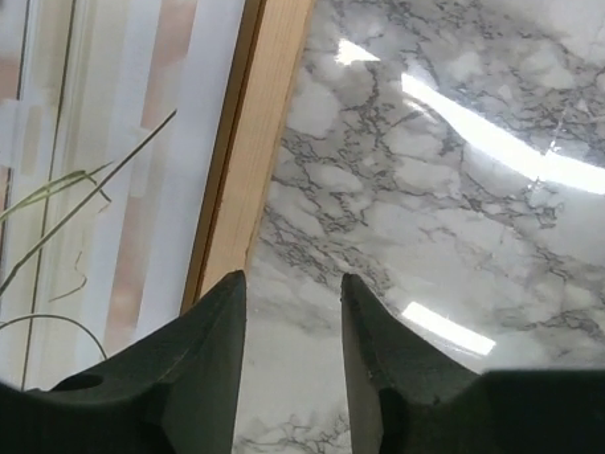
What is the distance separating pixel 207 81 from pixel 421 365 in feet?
0.477

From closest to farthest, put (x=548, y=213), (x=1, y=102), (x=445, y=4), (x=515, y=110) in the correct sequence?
(x=1, y=102)
(x=445, y=4)
(x=515, y=110)
(x=548, y=213)

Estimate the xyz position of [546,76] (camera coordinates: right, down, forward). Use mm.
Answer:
(108, -67, 225)

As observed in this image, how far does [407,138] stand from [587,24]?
0.095 metres

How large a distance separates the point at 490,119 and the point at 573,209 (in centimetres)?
6.9

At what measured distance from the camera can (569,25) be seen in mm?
220

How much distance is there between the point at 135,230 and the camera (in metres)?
0.206

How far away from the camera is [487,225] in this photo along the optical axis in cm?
24.5

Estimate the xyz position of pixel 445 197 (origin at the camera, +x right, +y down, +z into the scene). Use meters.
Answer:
(0.065, -0.013, 0.235)

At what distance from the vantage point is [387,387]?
0.071 m

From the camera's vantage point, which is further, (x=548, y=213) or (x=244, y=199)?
(x=548, y=213)

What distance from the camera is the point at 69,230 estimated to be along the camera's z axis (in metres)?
0.201

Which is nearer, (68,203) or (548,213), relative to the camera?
(68,203)

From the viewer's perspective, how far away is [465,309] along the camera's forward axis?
10.17 inches

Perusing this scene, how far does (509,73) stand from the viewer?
0.221 meters

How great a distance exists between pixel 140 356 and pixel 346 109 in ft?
0.489

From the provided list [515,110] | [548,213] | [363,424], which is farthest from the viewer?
[548,213]

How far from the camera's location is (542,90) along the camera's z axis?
0.746 feet

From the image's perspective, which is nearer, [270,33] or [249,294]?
[270,33]

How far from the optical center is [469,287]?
0.255m

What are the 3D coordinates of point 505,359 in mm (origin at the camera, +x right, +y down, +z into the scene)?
(109, 71, 275)

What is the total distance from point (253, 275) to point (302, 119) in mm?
71

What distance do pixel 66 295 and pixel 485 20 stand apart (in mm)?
204
